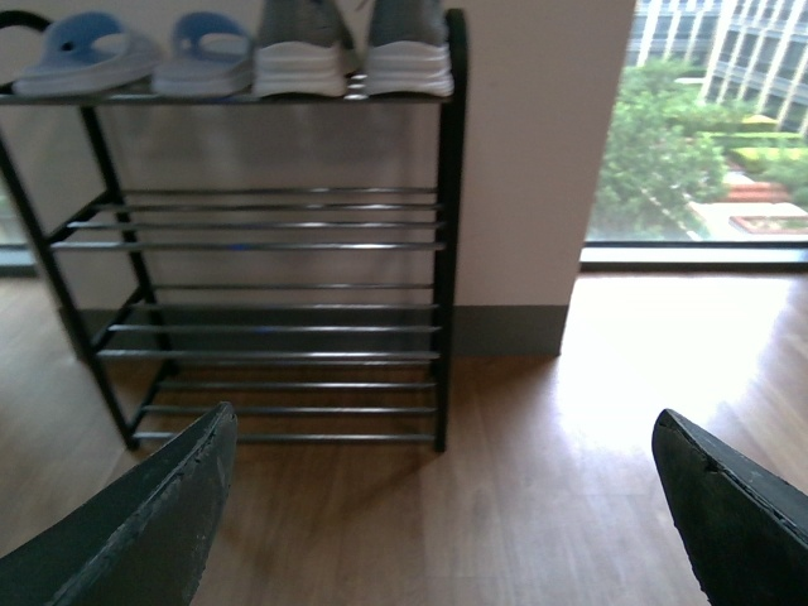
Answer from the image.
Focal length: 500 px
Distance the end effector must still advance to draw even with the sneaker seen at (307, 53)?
16.3 inches.
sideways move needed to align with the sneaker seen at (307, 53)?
Left: 3.7 inches.
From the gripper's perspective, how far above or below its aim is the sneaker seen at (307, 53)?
Up: 1.7 inches.
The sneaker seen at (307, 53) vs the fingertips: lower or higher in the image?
Higher.
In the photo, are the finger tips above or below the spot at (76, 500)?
Above.
